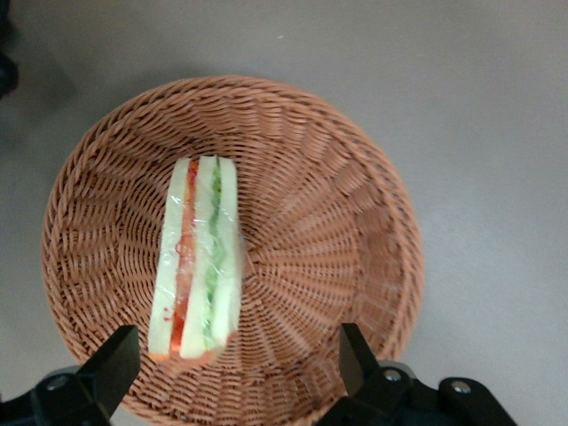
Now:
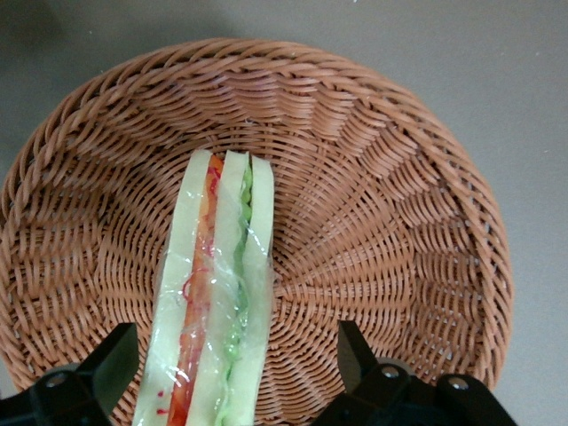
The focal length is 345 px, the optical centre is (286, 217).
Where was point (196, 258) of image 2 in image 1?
[184, 228]
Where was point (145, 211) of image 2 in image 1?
[148, 211]
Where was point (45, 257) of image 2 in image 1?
[81, 252]
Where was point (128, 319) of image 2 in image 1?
[145, 297]
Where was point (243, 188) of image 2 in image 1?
[214, 179]
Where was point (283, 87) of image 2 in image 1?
[231, 105]
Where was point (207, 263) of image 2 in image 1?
[191, 231]
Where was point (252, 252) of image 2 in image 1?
[223, 220]
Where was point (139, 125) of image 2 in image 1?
[137, 146]
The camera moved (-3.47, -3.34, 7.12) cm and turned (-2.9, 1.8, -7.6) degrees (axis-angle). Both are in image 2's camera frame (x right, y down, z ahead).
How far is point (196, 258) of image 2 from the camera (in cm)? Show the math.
In image 1: (184, 228)
Lens distortion: small
Corrected for the turn = (184, 228) rotated by (2.9, -1.8, 7.6) degrees = (173, 196)
Disparity in y = 196 - 258 = -62 px
Pixels from centre = 196 - 217 = -21 px
Depth = (focal length × move down - pixels from centre × move ahead) / disparity = (345 × (-3.34) - (-21) × 7.12) / (-62) = (-1152.3 - (-149.52)) / (-62) = -1002.78 / (-62) = 16.2 cm
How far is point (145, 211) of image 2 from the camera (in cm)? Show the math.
In image 1: (148, 211)
Lens distortion: small
Corrected for the turn = (148, 211) rotated by (2.9, -1.8, 7.6) degrees = (138, 174)
Disparity in y = 174 - 211 = -37 px
Pixels from centre = 174 - 217 = -43 px
Depth = (focal length × move down - pixels from centre × move ahead) / disparity = (345 × (-3.34) - (-43) × 7.12) / (-37) = (-1152.3 - (-306.16)) / (-37) = -846.14 / (-37) = 22.9 cm
